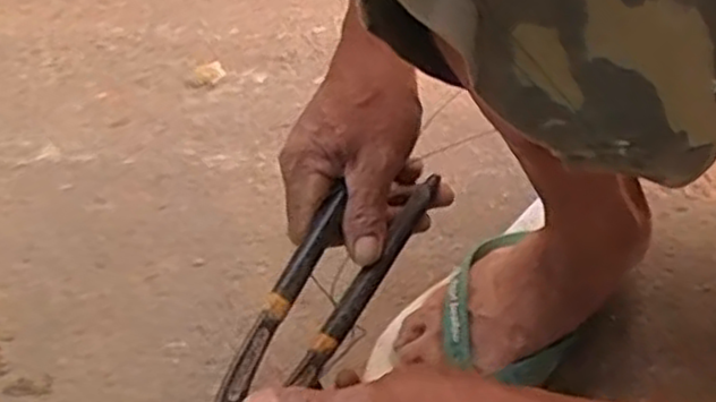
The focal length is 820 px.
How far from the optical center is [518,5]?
300mm

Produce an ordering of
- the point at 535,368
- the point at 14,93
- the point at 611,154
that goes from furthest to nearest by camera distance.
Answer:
the point at 14,93 > the point at 535,368 > the point at 611,154

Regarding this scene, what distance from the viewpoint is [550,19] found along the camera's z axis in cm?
30.3

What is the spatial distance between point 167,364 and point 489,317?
223 millimetres

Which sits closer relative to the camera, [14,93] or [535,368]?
[535,368]

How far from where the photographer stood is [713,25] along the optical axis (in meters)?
0.278

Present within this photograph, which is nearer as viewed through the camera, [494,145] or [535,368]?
[535,368]

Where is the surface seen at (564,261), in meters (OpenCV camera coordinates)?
(0.129, 0.038, 0.503)

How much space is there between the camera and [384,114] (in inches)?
17.37

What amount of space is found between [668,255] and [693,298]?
0.131 feet

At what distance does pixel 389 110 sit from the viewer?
1.449ft

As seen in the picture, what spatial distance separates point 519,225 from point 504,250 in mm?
44

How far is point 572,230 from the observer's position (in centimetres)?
49.6

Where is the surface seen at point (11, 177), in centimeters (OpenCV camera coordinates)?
(-27.4, -2.0, 70.4)

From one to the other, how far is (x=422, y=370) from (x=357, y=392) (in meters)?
0.030

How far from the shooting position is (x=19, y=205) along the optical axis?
687 mm

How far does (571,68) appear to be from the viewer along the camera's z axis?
0.323 m

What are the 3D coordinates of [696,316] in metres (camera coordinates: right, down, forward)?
(0.245, 0.084, 0.574)

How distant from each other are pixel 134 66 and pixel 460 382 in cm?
53.5

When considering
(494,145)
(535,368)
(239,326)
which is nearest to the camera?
(535,368)

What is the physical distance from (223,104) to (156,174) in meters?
0.091

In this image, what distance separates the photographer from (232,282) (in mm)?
625
